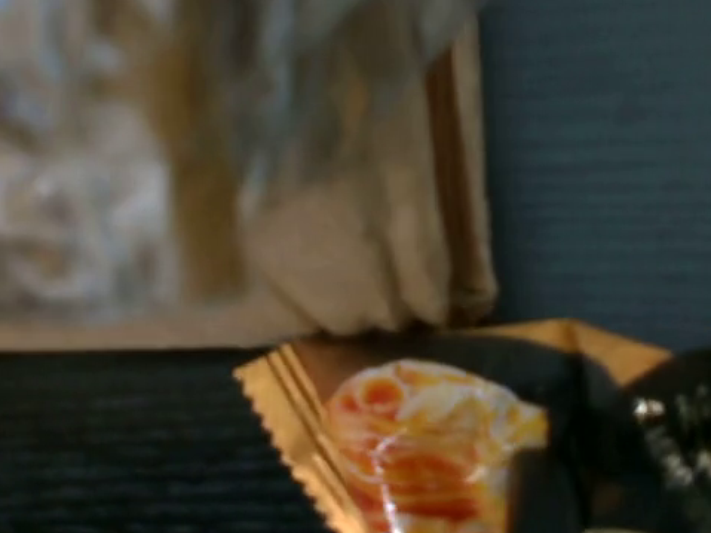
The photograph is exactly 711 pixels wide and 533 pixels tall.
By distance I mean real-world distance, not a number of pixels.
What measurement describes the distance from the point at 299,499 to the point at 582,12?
11.3 cm

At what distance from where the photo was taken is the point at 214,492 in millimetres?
165

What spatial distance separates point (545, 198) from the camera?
174 millimetres

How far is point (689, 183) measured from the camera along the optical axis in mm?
170

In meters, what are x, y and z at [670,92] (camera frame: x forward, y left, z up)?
(0.177, -0.062, 0.034)

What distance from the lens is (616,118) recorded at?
17.7 cm

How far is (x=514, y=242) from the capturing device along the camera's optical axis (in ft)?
0.564

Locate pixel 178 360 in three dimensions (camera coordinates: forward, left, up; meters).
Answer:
(0.174, 0.034, -0.018)

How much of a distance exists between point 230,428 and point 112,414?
2.3 centimetres

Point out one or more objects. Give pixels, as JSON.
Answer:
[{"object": "packet", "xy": [417, 472]}]

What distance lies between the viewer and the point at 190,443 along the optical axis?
0.169m

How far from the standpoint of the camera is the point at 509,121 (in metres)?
0.180

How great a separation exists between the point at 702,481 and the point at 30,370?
0.127m

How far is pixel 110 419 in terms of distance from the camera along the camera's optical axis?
0.567 feet
